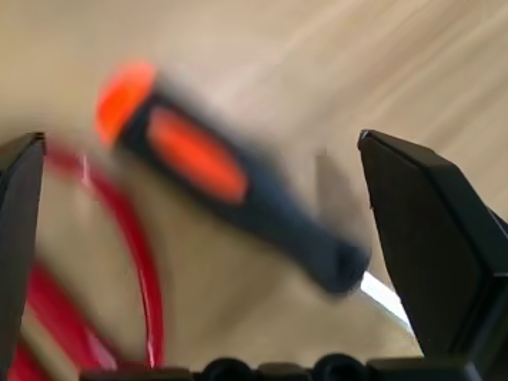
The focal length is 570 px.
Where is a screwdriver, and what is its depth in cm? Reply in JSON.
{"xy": [143, 119], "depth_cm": 17.3}
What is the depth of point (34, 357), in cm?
17.2
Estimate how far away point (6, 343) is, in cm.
9.3
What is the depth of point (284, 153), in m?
0.170
